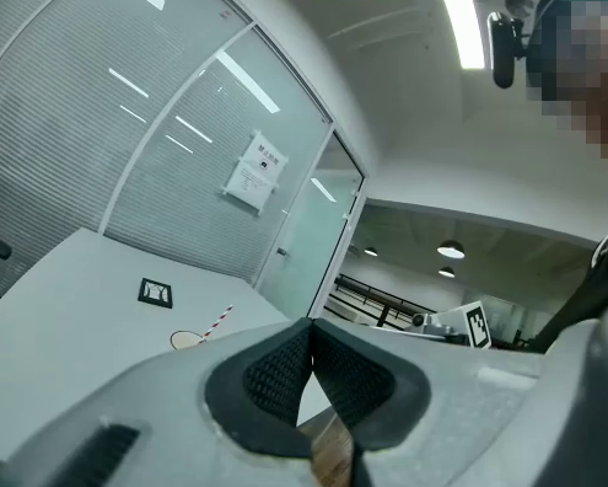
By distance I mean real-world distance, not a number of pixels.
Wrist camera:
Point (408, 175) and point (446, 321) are 8.2 feet apart.
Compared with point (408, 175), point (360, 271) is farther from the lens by 13.6 feet.
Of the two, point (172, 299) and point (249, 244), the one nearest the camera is point (172, 299).
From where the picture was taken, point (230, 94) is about 3.0 feet away.
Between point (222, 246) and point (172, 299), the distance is 2.2 feet.
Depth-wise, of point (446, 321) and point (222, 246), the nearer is point (446, 321).
